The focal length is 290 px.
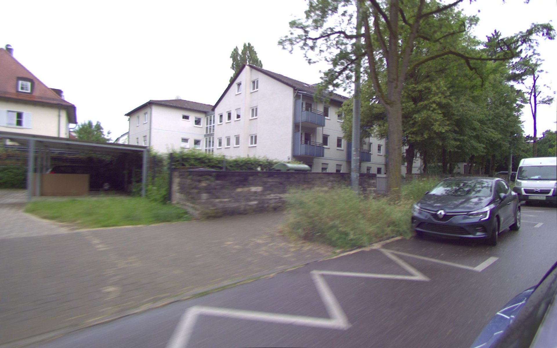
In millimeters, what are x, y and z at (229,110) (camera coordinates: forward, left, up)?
(32591, 5135, 6502)

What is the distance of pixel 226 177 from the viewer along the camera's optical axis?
28.8 ft

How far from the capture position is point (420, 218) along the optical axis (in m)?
6.92

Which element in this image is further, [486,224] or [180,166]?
[180,166]

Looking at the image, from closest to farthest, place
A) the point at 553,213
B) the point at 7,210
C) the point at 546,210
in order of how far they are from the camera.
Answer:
the point at 7,210, the point at 553,213, the point at 546,210

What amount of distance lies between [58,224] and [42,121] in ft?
94.0

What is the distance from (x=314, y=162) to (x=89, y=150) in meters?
18.0

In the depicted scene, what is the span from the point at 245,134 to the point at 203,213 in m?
22.4

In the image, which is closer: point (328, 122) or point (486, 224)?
point (486, 224)

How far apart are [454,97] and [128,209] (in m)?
18.6

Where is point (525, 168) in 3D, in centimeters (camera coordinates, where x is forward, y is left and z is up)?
(1588, -1385, 10)

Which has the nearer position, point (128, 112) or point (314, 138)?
point (314, 138)

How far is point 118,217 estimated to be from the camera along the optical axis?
7.60 meters

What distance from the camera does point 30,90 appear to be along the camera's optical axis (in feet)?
94.6

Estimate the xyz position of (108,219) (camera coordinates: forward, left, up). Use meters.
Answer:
(7.34, 4.24, -1.20)

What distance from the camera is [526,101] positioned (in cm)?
2982

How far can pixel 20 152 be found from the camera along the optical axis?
17.5 meters

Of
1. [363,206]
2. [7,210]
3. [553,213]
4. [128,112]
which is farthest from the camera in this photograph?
[128,112]

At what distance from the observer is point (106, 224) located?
22.9 ft

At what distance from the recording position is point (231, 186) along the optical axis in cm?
888

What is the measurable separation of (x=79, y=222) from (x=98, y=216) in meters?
0.45

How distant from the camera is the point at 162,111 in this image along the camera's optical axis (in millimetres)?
33760

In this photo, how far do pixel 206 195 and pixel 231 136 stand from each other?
79.4 ft
